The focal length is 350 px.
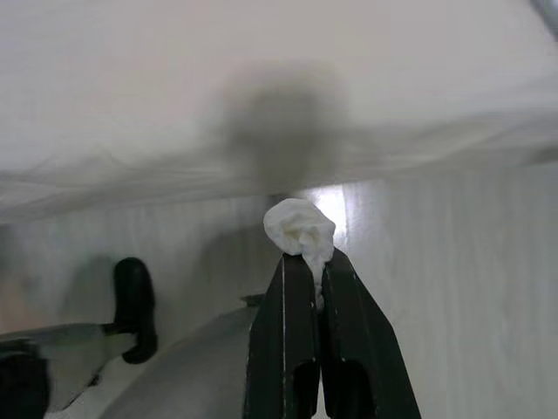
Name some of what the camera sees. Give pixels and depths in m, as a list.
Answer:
- small white wad [301, 228]: 0.095 m

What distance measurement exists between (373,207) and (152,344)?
0.471 metres

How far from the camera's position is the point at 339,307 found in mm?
75

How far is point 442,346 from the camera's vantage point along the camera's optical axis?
636mm

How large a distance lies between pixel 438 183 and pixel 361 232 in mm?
161

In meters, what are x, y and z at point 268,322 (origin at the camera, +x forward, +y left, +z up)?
(0.071, 0.002, -0.024)

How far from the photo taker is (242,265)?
0.631 m

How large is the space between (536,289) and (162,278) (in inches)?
26.18

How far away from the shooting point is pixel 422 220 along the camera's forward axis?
0.630m

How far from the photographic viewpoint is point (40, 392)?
1.191 feet

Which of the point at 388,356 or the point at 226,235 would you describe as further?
the point at 226,235

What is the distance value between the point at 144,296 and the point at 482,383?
0.633 m

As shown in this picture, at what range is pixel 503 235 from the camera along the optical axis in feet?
2.032

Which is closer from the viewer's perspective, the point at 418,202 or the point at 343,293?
the point at 343,293

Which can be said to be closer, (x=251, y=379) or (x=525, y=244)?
(x=251, y=379)

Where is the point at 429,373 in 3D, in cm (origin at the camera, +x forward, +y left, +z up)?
(63.9, -27.1, -30.5)

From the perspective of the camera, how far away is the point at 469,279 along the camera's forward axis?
62.8 cm

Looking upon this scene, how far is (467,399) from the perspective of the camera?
63.8 cm
